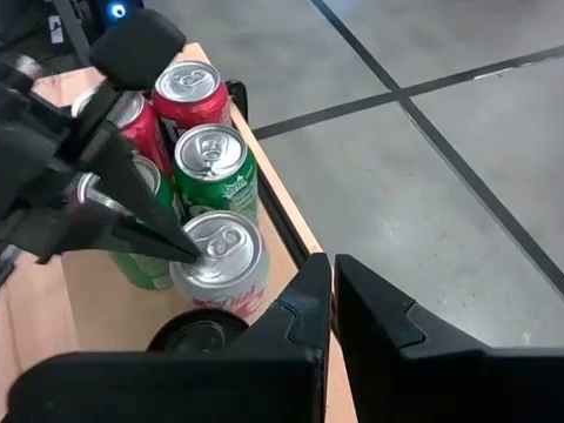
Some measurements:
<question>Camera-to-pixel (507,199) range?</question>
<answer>Around 162 centimeters</answer>
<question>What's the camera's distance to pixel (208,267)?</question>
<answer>Around 24 centimeters</answer>
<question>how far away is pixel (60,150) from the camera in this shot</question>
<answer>Around 19 centimeters</answer>
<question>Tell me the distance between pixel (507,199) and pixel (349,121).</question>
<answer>Around 80 centimeters</answer>
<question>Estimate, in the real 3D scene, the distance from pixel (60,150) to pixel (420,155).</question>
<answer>Around 174 centimeters</answer>
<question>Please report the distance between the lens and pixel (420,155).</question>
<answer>Around 175 centimeters</answer>
